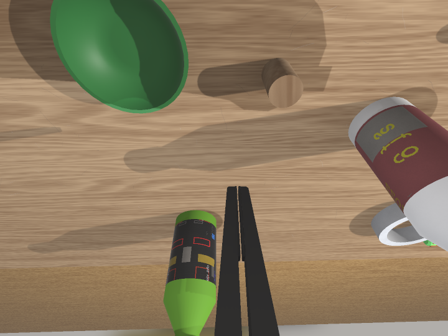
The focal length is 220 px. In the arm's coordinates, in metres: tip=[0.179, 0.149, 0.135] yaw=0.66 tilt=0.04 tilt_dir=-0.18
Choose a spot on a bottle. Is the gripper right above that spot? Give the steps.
Bottle: pixel (408, 162)
Spot straight below the gripper: (230, 102)
Offset right in the image ≈ 0.126 m
Offset up in the image ≈ -0.008 m
Image right, in the arm's axes = (cos(yaw), sin(yaw)) = (cos(0.66), sin(0.66)) = (0.790, 0.613)
Image up, in the arm's axes = (-sin(yaw), cos(yaw)) = (-0.613, 0.790)
Move = offset right × image right + offset up × image up = 0.126 × (0.790, 0.613) + (-0.008) × (-0.613, 0.790) = (0.104, 0.071) m
New position = tip + move = (0.179, 0.149) + (0.104, 0.071) = (0.283, 0.220) m
Distance to move = √(0.104² + 0.071²) = 0.126 m
Lined up (within 0.02 m)? 0.126 ≥ 0.02, so no
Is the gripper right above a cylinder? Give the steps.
Cylinder: pixel (281, 83)
Spot straight below the gripper: (230, 102)
Offset right in the image ≈ 0.034 m
Offset up in the image ≈ 0.033 m
Image right, in the arm's axes = (cos(yaw), sin(yaw)) = (cos(0.66), sin(0.66)) = (0.790, 0.613)
Image up, in the arm's axes = (-sin(yaw), cos(yaw)) = (-0.613, 0.790)
Move = offset right × image right + offset up × image up = 0.034 × (0.790, 0.613) + 0.033 × (-0.613, 0.790) = (0.007, 0.047) m
New position = tip + move = (0.179, 0.149) + (0.007, 0.047) = (0.186, 0.196) m
Distance to move = √(0.007² + 0.047²) = 0.048 m
Lined up (within 0.02 m)? 0.048 ≥ 0.02, so no
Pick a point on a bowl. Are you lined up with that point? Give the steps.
Bowl: pixel (122, 51)
Spot straight below the gripper: (230, 102)
Offset right in the image ≈ -0.083 m
Offset up in the image ≈ 0.043 m
Image right, in the arm's axes = (cos(yaw), sin(yaw)) = (cos(0.66), sin(0.66)) = (0.790, 0.613)
Image up, in the arm's axes = (-sin(yaw), cos(yaw)) = (-0.613, 0.790)
Move = offset right × image right + offset up × image up = -0.083 × (0.790, 0.613) + 0.043 × (-0.613, 0.790) = (-0.092, -0.017) m
New position = tip + move = (0.179, 0.149) + (-0.092, -0.017) = (0.087, 0.132) m
Distance to move = √((-0.092)² + (-0.017)²) = 0.094 m
Lined up (within 0.02 m)? 0.094 ≥ 0.02, so no
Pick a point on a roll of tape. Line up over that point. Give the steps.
Roll of tape: pixel (397, 234)
Spot straight below the gripper: (230, 102)
Offset right in the image ≈ 0.282 m
Offset up in the image ≈ -0.225 m
Image right, in the arm's axes = (cos(yaw), sin(yaw)) = (cos(0.66), sin(0.66)) = (0.790, 0.613)
Image up, in the arm's axes = (-sin(yaw), cos(yaw)) = (-0.613, 0.790)
Move = offset right × image right + offset up × image up = 0.282 × (0.790, 0.613) + (-0.225) × (-0.613, 0.790) = (0.361, -0.005) m
New position = tip + move = (0.179, 0.149) + (0.361, -0.005) = (0.540, 0.144) m
Distance to move = √(0.361² + (-0.005)²) = 0.361 m
Lined up before the move (within 0.02 m)? 0.361 ≥ 0.02, so no
